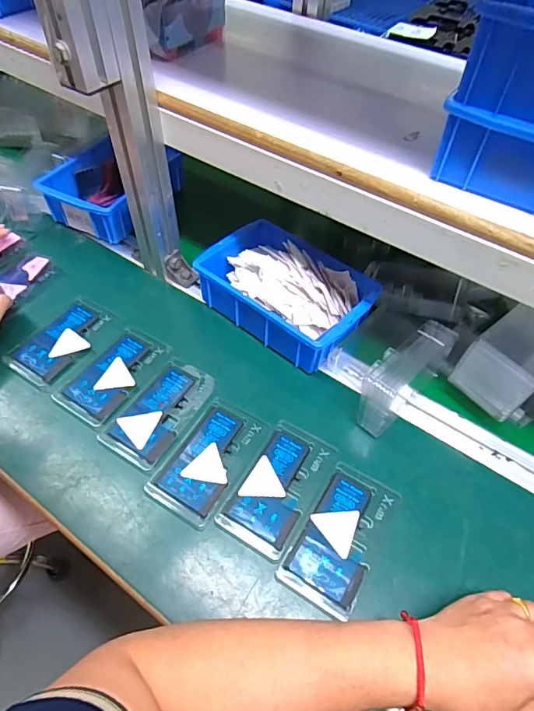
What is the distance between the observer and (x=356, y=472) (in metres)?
0.455

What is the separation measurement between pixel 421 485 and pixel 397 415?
0.080 meters

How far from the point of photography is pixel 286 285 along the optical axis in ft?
1.692

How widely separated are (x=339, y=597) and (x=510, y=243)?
32.6cm

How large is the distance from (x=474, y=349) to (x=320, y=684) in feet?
1.100

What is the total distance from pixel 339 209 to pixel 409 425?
0.245 metres

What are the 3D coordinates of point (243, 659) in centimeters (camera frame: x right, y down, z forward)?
(-1.7, 21.6, 31.7)

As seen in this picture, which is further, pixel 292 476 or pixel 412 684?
pixel 292 476

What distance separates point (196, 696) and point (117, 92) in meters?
0.511

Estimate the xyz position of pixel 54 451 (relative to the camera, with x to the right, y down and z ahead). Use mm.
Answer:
(-219, 99, 462)

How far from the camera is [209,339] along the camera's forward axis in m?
0.558

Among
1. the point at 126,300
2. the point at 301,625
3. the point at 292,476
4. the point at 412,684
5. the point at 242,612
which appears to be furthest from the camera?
the point at 126,300

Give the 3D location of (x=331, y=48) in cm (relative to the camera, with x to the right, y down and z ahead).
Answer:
(8.9, -42.1, 61.2)

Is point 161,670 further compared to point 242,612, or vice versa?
point 242,612

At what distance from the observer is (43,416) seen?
48.7cm

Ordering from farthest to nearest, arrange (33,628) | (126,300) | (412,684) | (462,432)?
(33,628), (126,300), (462,432), (412,684)

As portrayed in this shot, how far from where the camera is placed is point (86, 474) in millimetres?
448

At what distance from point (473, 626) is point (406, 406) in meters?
0.226

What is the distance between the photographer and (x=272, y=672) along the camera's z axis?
31.1cm

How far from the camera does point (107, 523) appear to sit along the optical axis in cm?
42.1

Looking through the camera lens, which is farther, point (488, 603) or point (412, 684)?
point (488, 603)

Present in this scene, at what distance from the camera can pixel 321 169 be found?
1.322 ft

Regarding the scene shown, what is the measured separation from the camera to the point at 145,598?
15.26 inches
